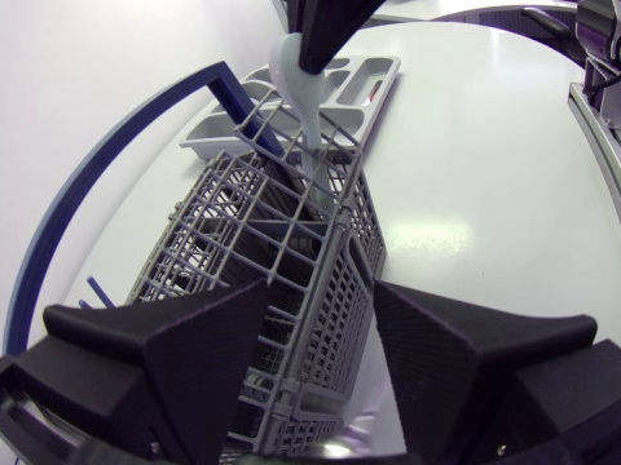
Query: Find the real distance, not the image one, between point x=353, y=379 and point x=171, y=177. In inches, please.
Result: About 21 inches.
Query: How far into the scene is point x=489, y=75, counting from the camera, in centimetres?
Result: It's roughly 39 centimetres from the lens.
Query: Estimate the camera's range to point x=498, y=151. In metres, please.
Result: That's 0.29 metres.
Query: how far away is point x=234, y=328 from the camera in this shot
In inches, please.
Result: About 3 inches from the camera.
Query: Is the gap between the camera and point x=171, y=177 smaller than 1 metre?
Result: yes
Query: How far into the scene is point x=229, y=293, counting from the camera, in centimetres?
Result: Around 8 centimetres.
